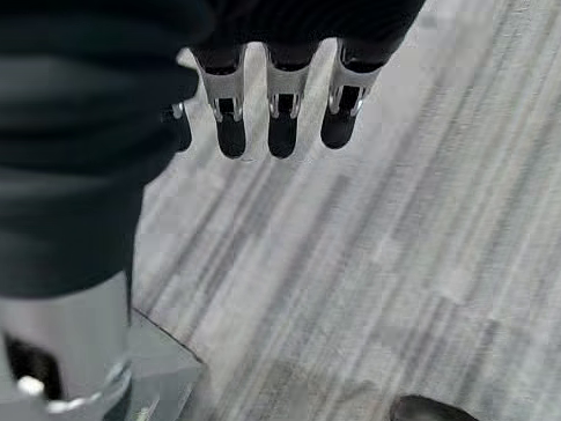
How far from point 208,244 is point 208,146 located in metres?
0.200

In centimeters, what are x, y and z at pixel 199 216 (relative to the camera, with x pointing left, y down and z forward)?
(15.3, 1.1, 67.5)

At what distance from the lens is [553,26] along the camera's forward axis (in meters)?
0.628

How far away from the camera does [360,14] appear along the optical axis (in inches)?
3.40

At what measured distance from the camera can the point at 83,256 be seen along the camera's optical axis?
5.8cm

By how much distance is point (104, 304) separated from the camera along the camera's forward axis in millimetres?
66

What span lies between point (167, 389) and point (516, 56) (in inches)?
28.80

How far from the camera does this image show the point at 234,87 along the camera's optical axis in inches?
5.88

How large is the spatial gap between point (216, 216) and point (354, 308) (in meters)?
0.288

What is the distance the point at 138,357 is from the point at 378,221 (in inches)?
15.99

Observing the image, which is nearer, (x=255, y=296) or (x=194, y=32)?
(x=194, y=32)

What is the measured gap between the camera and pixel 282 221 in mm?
631

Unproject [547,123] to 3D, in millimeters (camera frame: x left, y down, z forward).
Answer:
(-393, -128, 584)

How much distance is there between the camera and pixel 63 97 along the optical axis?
0.148ft

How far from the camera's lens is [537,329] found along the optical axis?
50.6 cm

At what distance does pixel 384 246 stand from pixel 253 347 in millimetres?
261

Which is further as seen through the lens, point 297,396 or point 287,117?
point 297,396

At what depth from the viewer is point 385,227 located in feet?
1.927

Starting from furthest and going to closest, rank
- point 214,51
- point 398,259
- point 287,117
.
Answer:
point 398,259 → point 287,117 → point 214,51

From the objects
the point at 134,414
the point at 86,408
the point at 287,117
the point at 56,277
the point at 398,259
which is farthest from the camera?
the point at 398,259

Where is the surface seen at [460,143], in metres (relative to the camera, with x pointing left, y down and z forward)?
(-0.278, -0.103, 0.602)

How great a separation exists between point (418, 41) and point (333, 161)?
25.6cm

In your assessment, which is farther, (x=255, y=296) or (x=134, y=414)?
(x=255, y=296)
